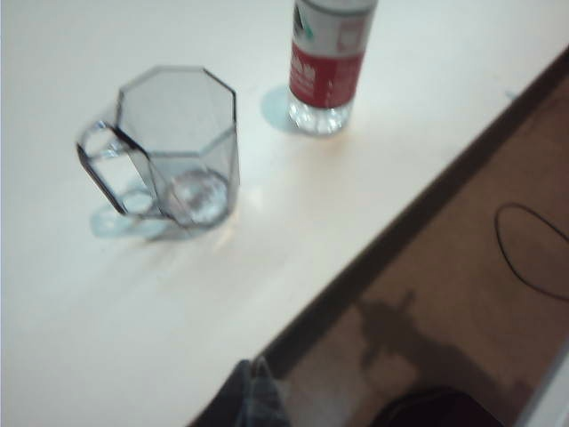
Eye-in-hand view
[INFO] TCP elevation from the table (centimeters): 19.9
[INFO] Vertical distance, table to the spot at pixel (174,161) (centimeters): 9.2
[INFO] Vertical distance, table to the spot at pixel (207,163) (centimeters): 8.5
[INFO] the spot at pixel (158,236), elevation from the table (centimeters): 0.0
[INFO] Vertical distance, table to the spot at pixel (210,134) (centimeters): 5.1
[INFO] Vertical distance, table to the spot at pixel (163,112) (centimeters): 7.8
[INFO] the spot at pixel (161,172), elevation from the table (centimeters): 7.9
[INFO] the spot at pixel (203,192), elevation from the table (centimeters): 5.2
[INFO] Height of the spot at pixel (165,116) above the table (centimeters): 7.3
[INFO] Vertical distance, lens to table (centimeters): 30.1
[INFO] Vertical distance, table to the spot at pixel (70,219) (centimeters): 0.0
